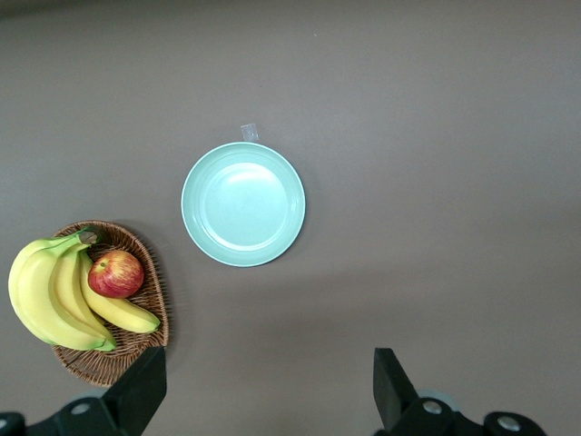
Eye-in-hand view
what depth is the spot at (x=372, y=369) at
a. 59.3cm
b. 34.8cm
a
please estimate depth for the spot at (x=544, y=60)
a. 31.3cm
b. 54.7cm
b
What's the depth of the spot at (x=459, y=108) in this frame?
a. 55.8cm
b. 92.6cm
a
Distance of the spot at (x=270, y=125) relative to the spot at (x=197, y=251)?
a. 24.2cm
b. 16.4cm
a
what is distance of the spot at (x=444, y=180) to the camera
a. 5.4cm
b. 11.8cm
c. 25.9cm
d. 56.7cm
d
Estimate the real-world distance between the spot at (x=544, y=60) and the spot at (x=372, y=369).
a. 34.3cm
b. 20.7cm
c. 56.7cm
d. 12.5cm
c
In this picture, how far from the camera is the spot at (x=163, y=211)?
a. 30.6cm
b. 15.8cm
c. 59.1cm
c
Determine the distance from the spot at (x=163, y=211) to the spot at (x=444, y=180).
a. 46.5cm
b. 85.4cm
a
